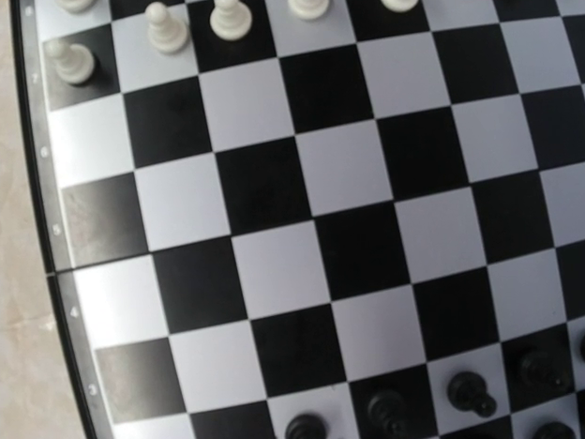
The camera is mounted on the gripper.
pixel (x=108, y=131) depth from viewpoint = 7 inches
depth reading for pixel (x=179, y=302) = 7 inches
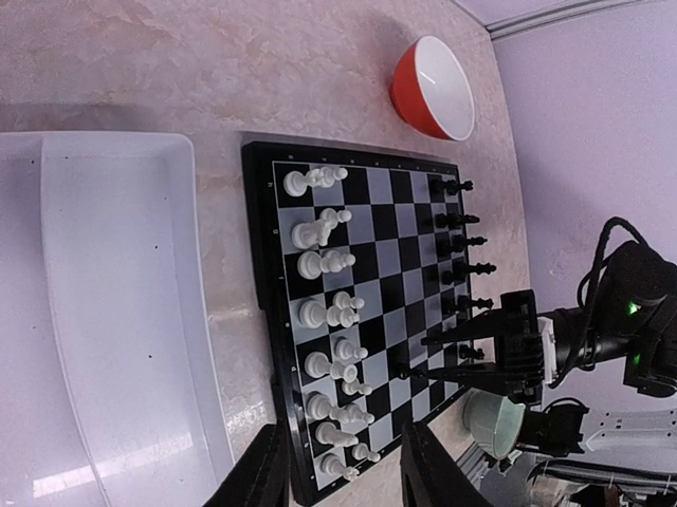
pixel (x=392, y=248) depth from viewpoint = 13 inches
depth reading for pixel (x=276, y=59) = 11 inches
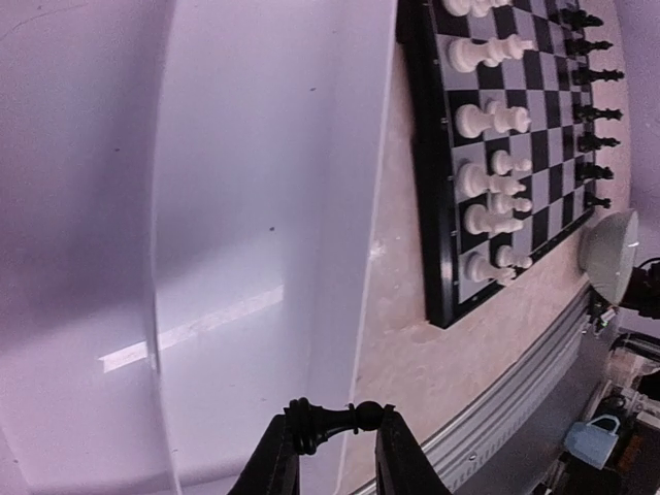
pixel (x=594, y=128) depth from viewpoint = 12 inches
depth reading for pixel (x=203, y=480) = 6 inches
